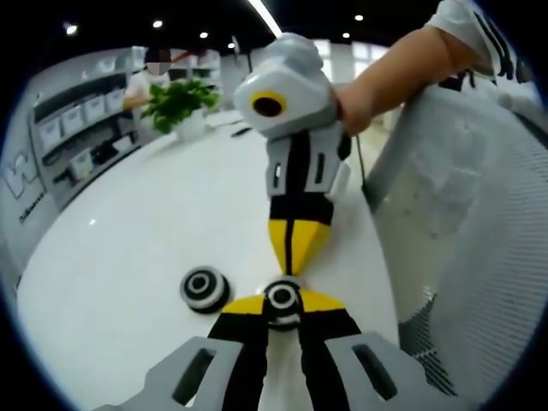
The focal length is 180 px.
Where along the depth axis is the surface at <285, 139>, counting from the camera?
16.7 cm.
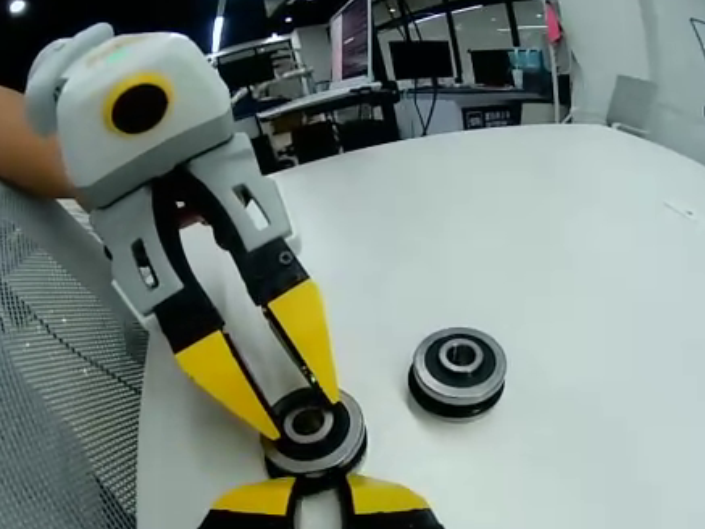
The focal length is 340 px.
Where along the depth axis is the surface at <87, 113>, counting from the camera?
8.1 cm.
